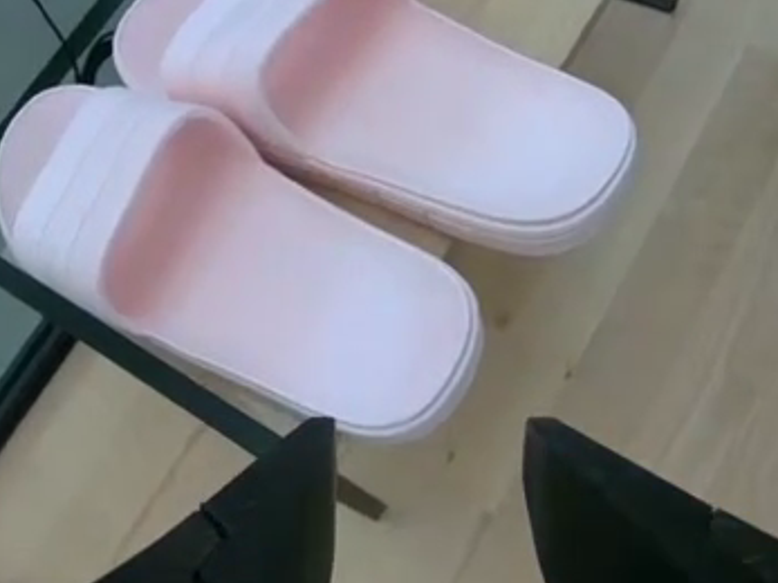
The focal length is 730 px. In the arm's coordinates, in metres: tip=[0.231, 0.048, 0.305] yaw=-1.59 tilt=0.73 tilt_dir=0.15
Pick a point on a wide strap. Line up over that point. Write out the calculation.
Wide strap: at (75, 211)
Spot straight below the gripper: (479, 566)
Offset right in the image ~ -0.146 m
Offset up in the image ~ 0.124 m
Image right, in the arm's axes = (cos(yaw), sin(yaw)) = (cos(-1.59), sin(-1.59)) = (-0.019, -1.000)
Image up, in the arm's axes = (-sin(yaw), cos(yaw)) = (1.000, -0.019)
Move = offset right * image right + offset up * image up = -0.146 * (-0.019, -1.000) + 0.124 * (1.000, -0.019) = (0.127, 0.144) m
Goal = tip + move = (0.231, 0.048) + (0.127, 0.144) = (0.358, 0.192) m
Length of the move = sqrt(0.127**2 + 0.144**2) = 0.192 m
Lined up to begin with (within 0.02 m)? 0.192 >= 0.02, so no
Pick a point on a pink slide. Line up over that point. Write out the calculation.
Pink slide: at (158, 225)
Spot straight below the gripper: (479, 566)
Offset right in the image ~ -0.113 m
Offset up in the image ~ 0.118 m
Image right, in the arm's axes = (cos(yaw), sin(yaw)) = (cos(-1.59), sin(-1.59)) = (-0.019, -1.000)
Image up, in the arm's axes = (-sin(yaw), cos(yaw)) = (1.000, -0.019)
Move = offset right * image right + offset up * image up = -0.113 * (-0.019, -1.000) + 0.118 * (1.000, -0.019) = (0.120, 0.111) m
Goal = tip + move = (0.231, 0.048) + (0.120, 0.111) = (0.351, 0.159) m
Length of the move = sqrt(0.120**2 + 0.111**2) = 0.163 m
Lined up to begin with (within 0.02 m)? 0.163 >= 0.02, so no
